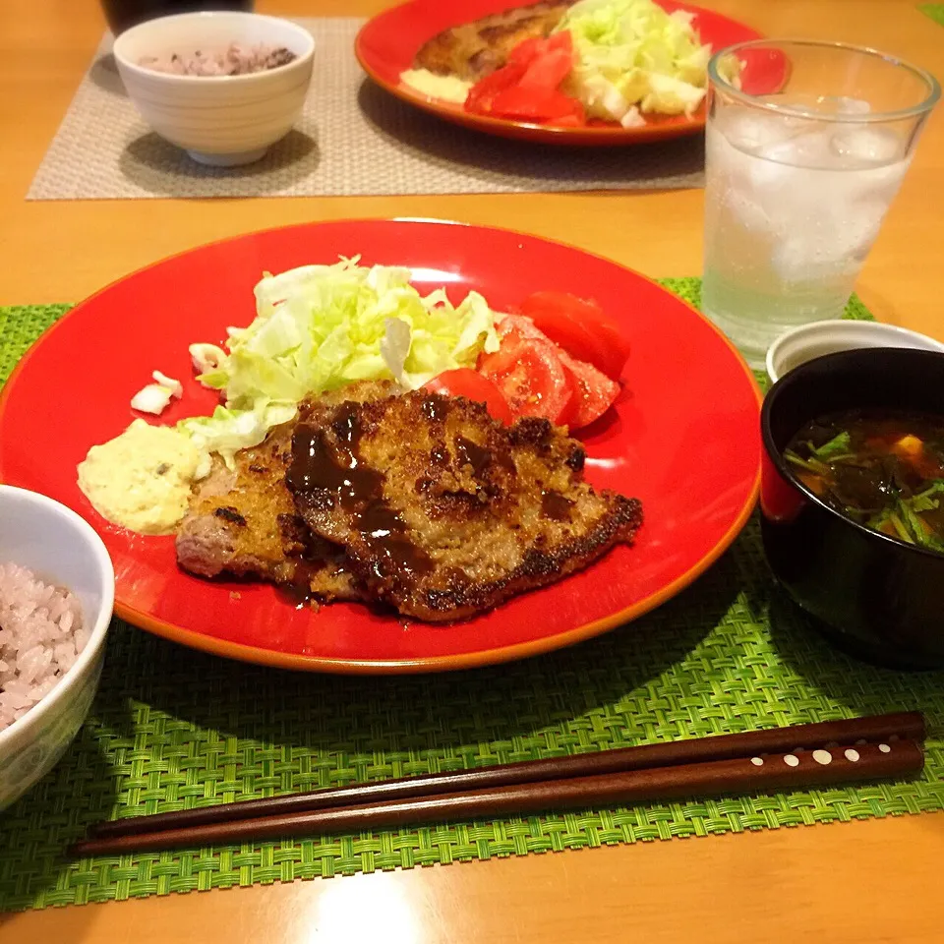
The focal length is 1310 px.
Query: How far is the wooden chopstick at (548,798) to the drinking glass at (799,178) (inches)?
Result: 9.9 inches.
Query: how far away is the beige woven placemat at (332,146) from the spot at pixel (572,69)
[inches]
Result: 5.0 inches.
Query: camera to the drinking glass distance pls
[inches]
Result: 19.1 inches.
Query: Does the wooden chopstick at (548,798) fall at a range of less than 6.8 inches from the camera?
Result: Nope.
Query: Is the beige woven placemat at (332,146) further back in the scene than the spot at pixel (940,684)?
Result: Yep.
